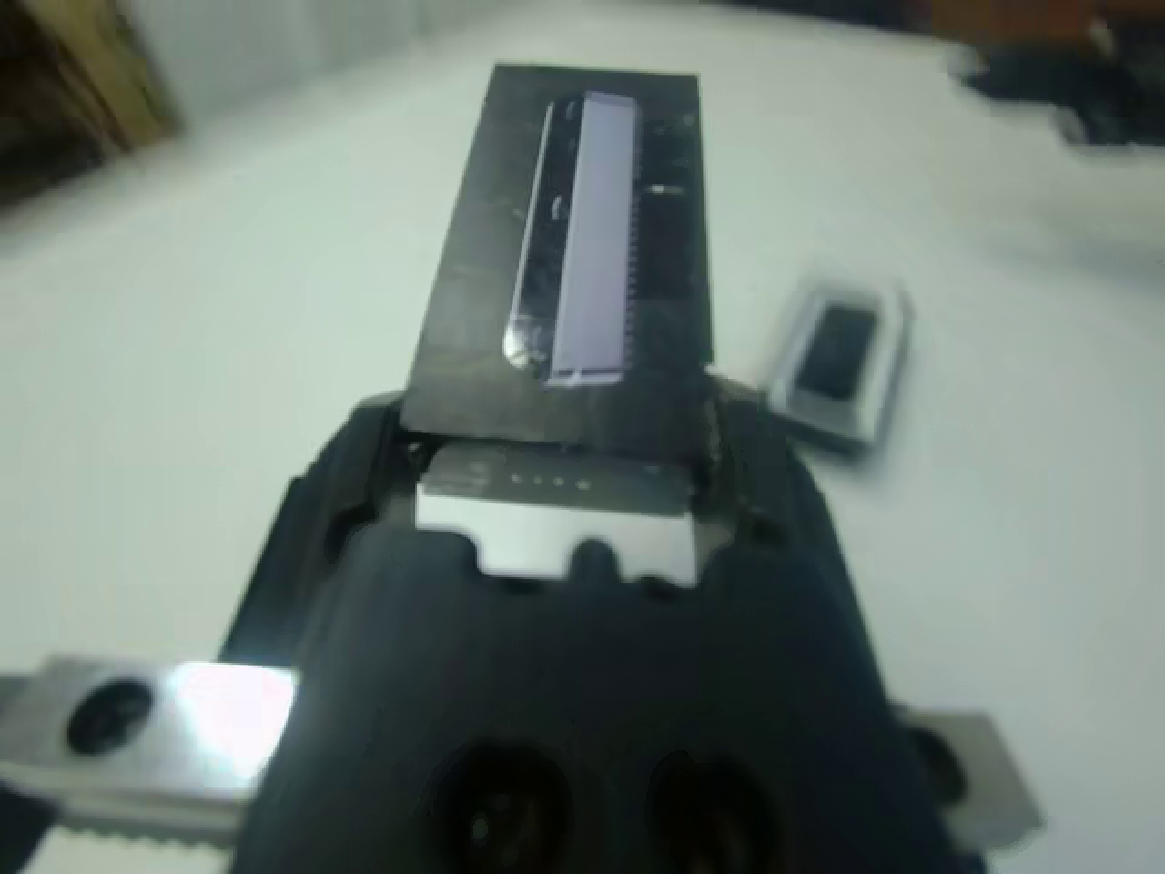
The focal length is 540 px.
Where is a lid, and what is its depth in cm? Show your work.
Pixel: (570, 246)
Edges: (447, 241), (705, 273)
Span in the image = sqrt((705 - 447)**2 + (273 - 241)**2) = 260 px
True span ~ 5.2 cm
Distance from the camera = focal length * true span / span in the image = 540 * 5.2 / 260 = 10.8 cm
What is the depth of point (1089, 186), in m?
0.413
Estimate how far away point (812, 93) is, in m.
0.671
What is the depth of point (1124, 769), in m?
0.148
